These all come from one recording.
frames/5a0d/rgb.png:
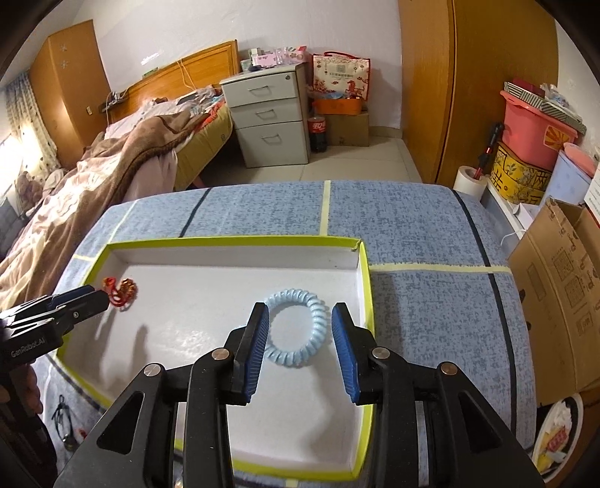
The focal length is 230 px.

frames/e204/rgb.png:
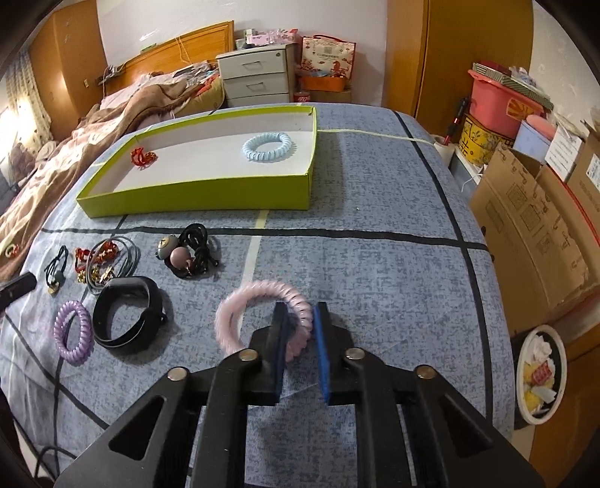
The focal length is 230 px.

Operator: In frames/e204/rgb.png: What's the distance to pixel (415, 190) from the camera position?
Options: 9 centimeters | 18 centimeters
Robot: 18 centimeters
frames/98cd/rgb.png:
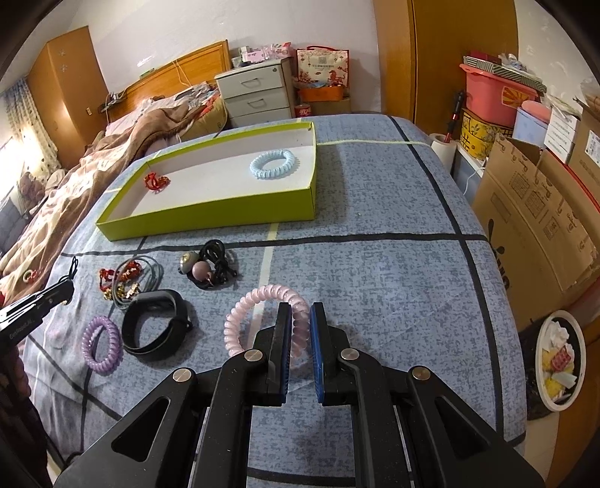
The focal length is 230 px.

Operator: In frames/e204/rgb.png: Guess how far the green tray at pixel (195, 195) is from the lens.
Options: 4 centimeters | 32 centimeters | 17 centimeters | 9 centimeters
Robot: 17 centimeters
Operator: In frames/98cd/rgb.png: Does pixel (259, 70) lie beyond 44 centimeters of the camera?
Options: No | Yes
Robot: Yes
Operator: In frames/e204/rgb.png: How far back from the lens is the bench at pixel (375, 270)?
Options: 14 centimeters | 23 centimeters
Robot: 14 centimeters
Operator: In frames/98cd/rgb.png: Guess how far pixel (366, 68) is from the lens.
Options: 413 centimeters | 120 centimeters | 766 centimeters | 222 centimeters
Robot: 120 centimeters
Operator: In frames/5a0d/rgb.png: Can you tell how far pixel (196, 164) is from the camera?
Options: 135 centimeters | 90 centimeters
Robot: 90 centimeters
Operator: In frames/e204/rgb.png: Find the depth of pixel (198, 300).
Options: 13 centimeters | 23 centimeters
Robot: 13 centimeters
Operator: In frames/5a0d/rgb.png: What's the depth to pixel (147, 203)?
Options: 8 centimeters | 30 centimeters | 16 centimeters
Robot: 30 centimeters
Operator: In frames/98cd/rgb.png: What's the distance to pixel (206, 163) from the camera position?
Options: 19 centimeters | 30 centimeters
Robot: 30 centimeters
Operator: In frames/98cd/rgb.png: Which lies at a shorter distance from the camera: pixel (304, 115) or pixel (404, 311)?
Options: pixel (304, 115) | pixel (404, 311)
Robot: pixel (404, 311)
